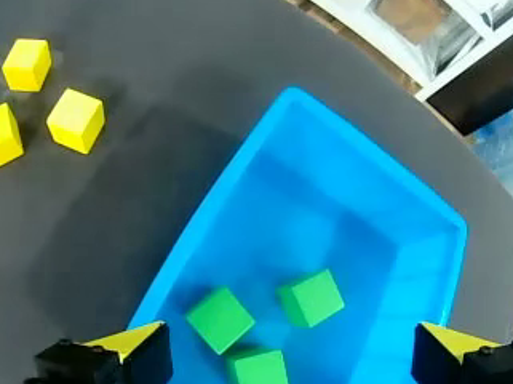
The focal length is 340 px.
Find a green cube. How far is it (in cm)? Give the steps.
Pixel: (221, 320)
Edge pixels: (203, 300), (237, 339)
Size in the image = √((237 - 203)² + (339 - 300)²) = 52 px
Actual size ≈ 3.0 cm
Depth = focal length · actual size / size in the image = 340 · 3.0 / 52 = 19.6 cm
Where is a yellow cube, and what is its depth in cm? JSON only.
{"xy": [75, 120], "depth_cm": 17.6}
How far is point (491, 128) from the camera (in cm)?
147.6
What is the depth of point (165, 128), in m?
0.234
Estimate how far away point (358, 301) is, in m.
0.255
